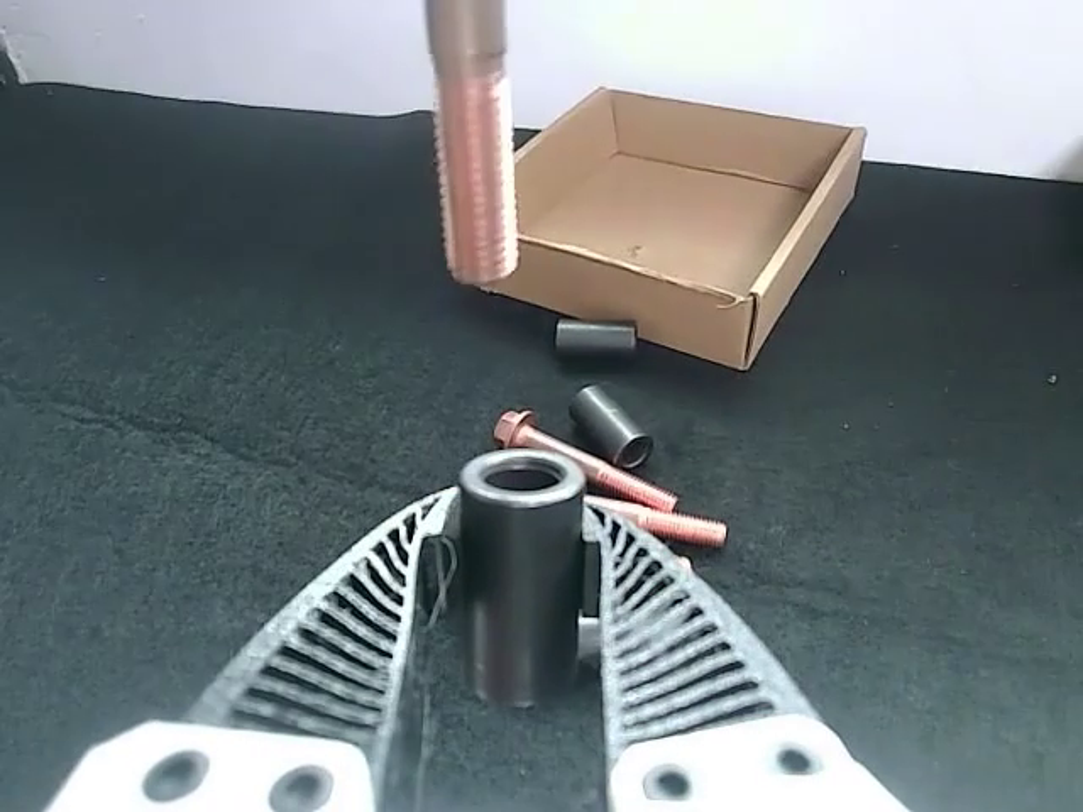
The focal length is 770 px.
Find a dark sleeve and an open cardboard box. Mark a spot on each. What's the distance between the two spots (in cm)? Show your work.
Dark sleeve: pixel (520, 577), depth ≈ 12.0 cm
Open cardboard box: pixel (642, 300), depth ≈ 33.9 cm
Offset in the image plane ≈ 8.6 cm
Depth offset = 33.9 − 12.0 = 21.9 cm
Total distance = √(offset in the image plane² + depth offset²) = √(8.6² + 21.9²) = 23.5 cm
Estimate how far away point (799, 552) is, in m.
0.280
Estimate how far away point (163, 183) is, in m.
0.520
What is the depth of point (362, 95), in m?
0.552
